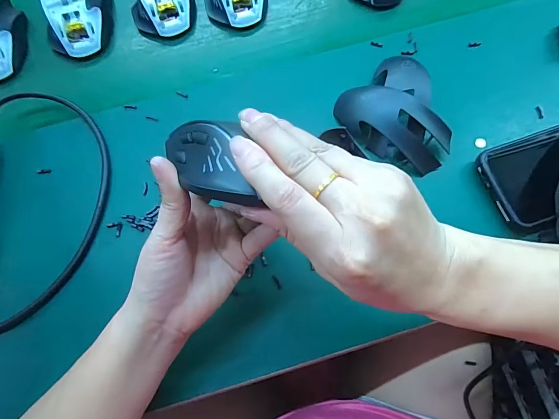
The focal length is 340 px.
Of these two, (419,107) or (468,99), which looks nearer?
(419,107)

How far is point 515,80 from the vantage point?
14.91 inches

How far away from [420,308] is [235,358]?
0.17 meters

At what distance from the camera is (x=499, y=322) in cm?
18.2

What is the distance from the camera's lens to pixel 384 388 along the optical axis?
0.41 metres

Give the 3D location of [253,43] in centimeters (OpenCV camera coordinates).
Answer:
(-3.2, -19.6, 40.0)

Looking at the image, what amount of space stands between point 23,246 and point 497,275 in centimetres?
42.1

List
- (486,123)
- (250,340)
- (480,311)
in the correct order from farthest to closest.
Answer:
(486,123) > (250,340) > (480,311)

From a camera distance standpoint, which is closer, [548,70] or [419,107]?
[419,107]

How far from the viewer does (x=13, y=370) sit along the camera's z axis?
0.29m

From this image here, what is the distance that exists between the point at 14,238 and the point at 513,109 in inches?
21.31

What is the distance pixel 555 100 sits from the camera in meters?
0.36

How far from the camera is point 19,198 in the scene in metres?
0.35

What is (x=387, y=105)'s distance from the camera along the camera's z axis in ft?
1.07

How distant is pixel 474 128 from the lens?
1.173ft

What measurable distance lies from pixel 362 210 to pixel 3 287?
36.1 centimetres

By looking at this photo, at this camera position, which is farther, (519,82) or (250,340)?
(519,82)

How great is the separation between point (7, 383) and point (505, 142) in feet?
1.70

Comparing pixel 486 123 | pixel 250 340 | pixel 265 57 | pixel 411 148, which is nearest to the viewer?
pixel 250 340

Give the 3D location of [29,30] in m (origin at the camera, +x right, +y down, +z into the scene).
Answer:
(-0.311, -0.222, 0.412)

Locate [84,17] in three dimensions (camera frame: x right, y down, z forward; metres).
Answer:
(-0.222, -0.218, 0.379)

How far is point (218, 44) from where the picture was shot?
399 mm

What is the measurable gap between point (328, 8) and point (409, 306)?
0.38m
